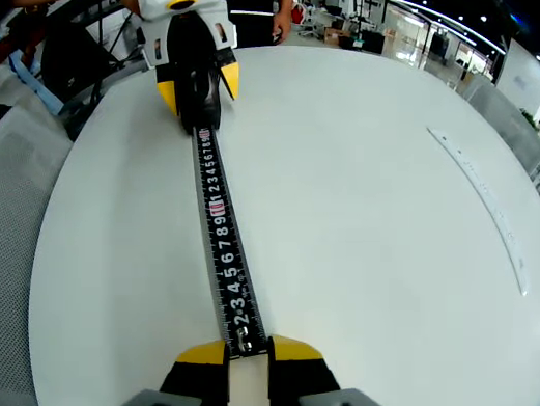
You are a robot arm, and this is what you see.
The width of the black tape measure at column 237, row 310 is 0.023 m.
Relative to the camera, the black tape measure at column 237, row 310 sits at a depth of 0.118 m.
